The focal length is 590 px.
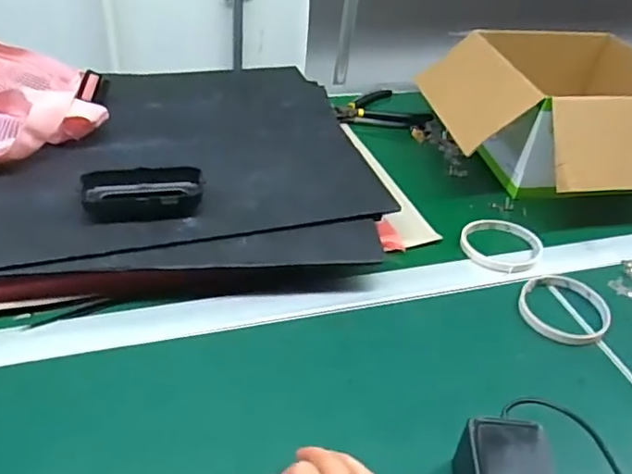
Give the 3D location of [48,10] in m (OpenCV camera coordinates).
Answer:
(-0.538, -0.455, 1.192)

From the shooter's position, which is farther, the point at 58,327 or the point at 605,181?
the point at 605,181

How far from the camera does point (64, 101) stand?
1.965 ft

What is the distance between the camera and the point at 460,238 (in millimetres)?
635

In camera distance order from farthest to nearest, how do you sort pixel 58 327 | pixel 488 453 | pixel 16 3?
1. pixel 16 3
2. pixel 58 327
3. pixel 488 453

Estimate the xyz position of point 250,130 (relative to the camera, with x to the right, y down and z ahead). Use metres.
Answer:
(-0.080, -0.129, 0.715)

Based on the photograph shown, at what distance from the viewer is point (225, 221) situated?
559 mm

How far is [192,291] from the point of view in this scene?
52.7 cm

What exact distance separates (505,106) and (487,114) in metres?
0.021

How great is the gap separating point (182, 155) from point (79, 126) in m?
0.108

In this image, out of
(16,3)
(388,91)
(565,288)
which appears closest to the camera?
(565,288)

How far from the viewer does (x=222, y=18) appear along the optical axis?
1.089m

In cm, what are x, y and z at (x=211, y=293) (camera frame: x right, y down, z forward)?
(-9.4, 5.1, 53.2)

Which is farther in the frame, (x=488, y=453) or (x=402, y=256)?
(x=402, y=256)

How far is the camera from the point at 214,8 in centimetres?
107.7

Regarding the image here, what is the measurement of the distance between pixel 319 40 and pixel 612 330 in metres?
0.852

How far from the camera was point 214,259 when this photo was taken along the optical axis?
523 mm

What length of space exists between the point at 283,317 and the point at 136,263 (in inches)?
5.37

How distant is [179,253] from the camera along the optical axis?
0.522 meters

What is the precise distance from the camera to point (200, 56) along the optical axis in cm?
111.6

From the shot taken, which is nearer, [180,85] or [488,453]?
[488,453]

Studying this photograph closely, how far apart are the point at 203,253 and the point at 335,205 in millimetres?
147

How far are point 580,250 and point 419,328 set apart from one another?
226mm
